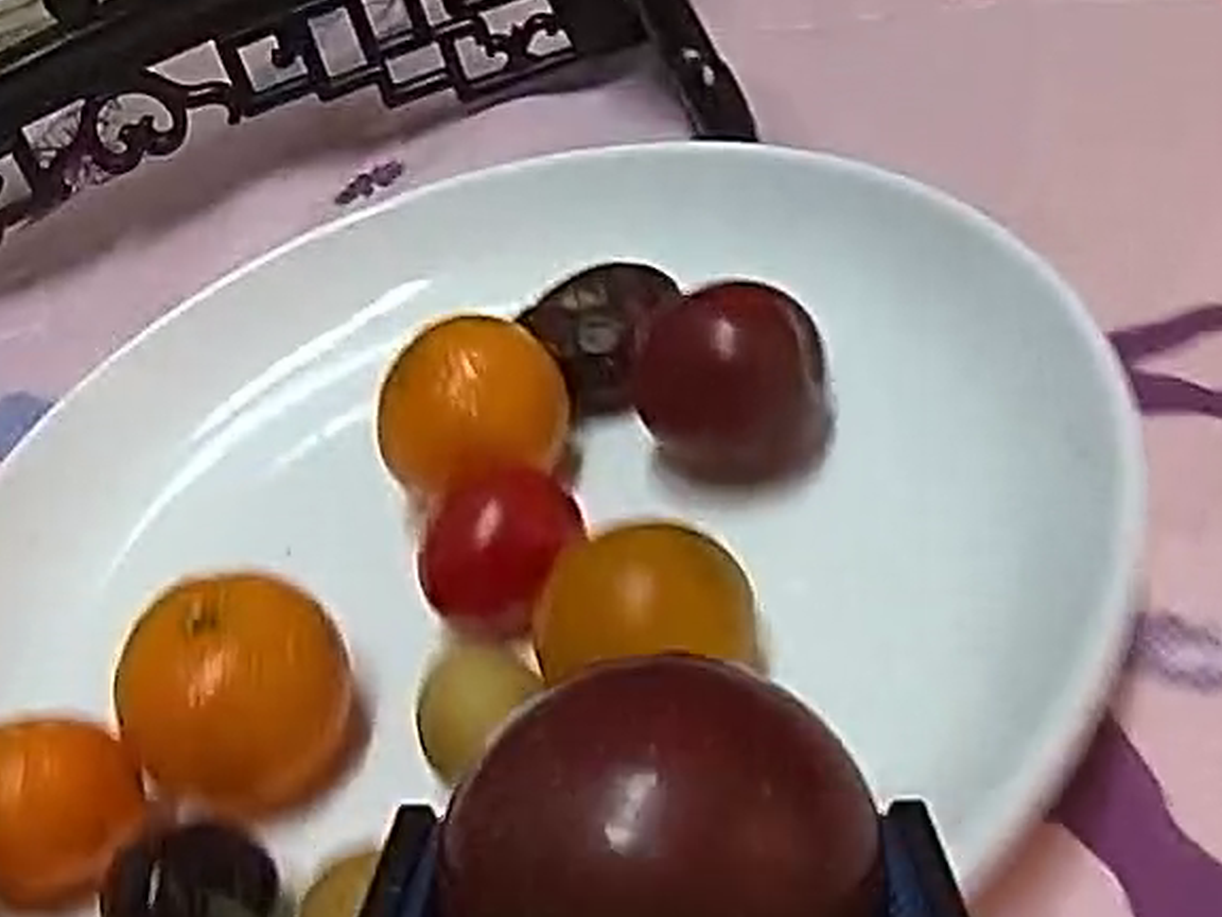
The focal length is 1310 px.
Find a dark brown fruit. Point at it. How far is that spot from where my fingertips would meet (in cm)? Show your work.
Where the fingertips would meet: pixel (682, 870), depth: about 12.9 cm
Dark brown fruit: pixel (660, 854), depth: about 10.5 cm
Ahead = object depth - fingertip depth = 10.5 - 12.9 = -2.4 cm
Right of the fingertips: about -0.2 cm
Down from the fingertips: about -0.8 cm
Straight-line distance = sqrt(ahead^2 + right^2 + down^2) = sqrt((-2.4)^2 + (-0.2)^2 + (-0.8)^2) = 2.5 cm
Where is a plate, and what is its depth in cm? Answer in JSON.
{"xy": [943, 576], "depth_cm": 23.2}
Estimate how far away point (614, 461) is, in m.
0.282
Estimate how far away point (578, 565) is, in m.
0.210
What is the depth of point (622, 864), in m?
0.104
